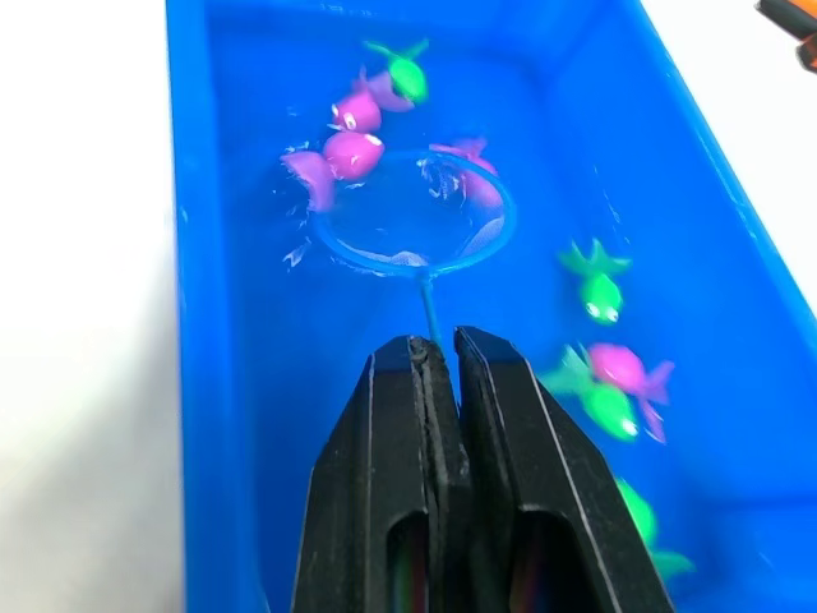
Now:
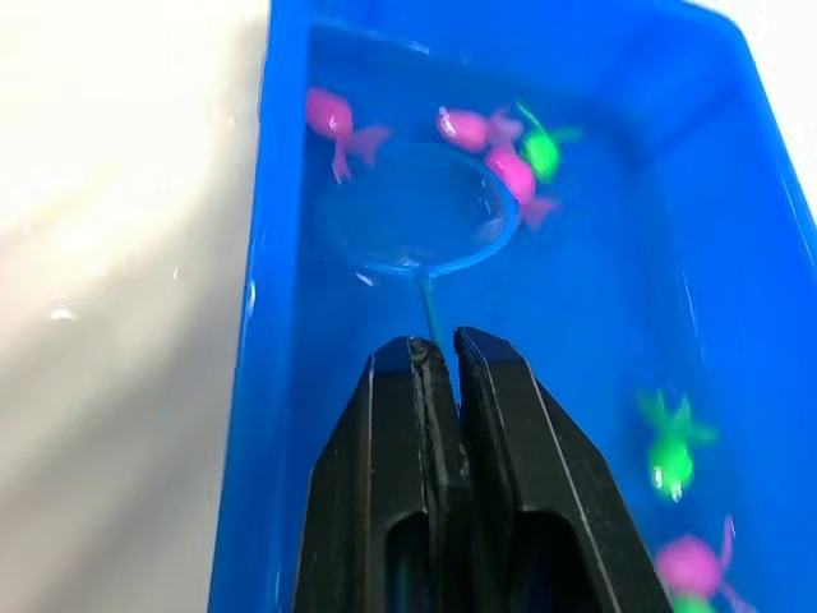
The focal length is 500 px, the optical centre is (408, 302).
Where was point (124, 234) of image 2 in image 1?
[81, 202]
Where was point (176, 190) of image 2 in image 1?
[122, 160]
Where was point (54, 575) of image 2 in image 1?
[74, 479]
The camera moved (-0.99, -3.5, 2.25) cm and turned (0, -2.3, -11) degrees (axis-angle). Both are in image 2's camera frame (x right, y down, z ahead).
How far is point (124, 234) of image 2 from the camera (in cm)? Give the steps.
Match in image 1: (81, 202)
Lens distortion: small
Corrected for the turn = (81, 202) rotated by (0, 2.3, 11) degrees = (133, 147)
Parallax in y = 147 - 234 = -87 px
Pixels from centre = 147 - 302 = -155 px
Depth = (focal length × move down - pixels from centre × move ahead) / parallax = (500 × (-3.5) - (-155) × 2.25) / (-87) = (-1750 - (-348.75)) / (-87) = -1401.25 / (-87) = 16.1 cm
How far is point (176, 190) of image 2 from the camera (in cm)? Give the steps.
Match in image 1: (122, 160)
Lens distortion: small
Corrected for the turn = (122, 160) rotated by (0, 2.3, 11) degrees = (179, 114)
Parallax in y = 114 - 190 = -76 px
Pixels from centre = 114 - 302 = -188 px
Depth = (focal length × move down - pixels from centre × move ahead) / parallax = (500 × (-3.5) - (-188) × 2.25) / (-76) = (-1750 - (-423)) / (-76) = -1327 / (-76) = 17.5 cm
